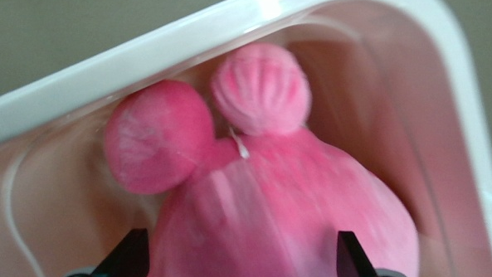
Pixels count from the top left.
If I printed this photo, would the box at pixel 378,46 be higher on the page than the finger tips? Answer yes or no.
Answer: Yes.
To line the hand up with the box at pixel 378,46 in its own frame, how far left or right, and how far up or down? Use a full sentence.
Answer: The in-plane displacement from the gripper axis to the box at pixel 378,46 amounts to 7.0 centimeters to the right and 9.9 centimeters up.
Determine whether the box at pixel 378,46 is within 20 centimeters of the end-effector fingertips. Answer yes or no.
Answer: yes
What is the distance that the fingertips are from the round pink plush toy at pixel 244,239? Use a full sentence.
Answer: From the end effector fingertips to the round pink plush toy at pixel 244,239 it is 1.5 centimeters.
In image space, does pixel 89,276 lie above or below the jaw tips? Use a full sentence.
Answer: Pixel 89,276 appears below the jaw tips in the image.
